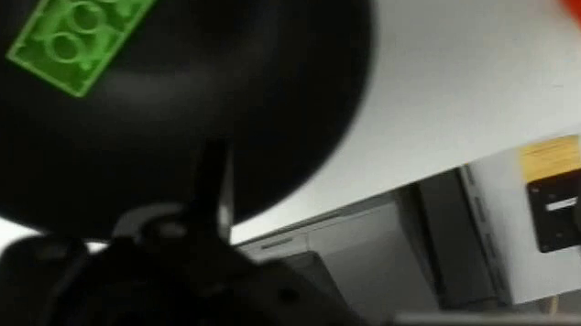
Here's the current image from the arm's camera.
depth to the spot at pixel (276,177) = 257 mm
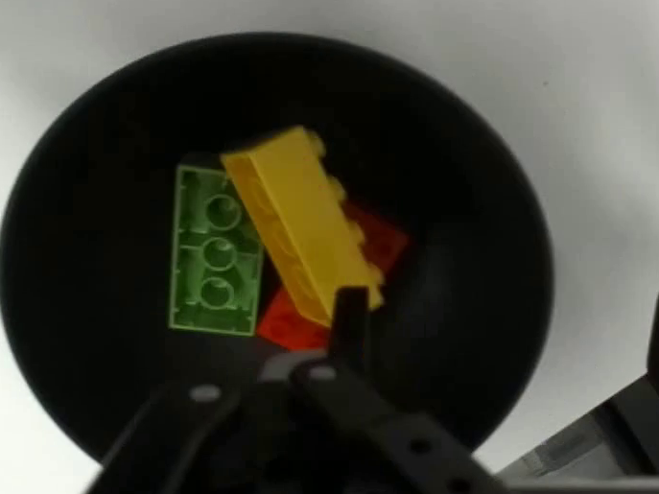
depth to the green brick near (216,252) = 260 mm
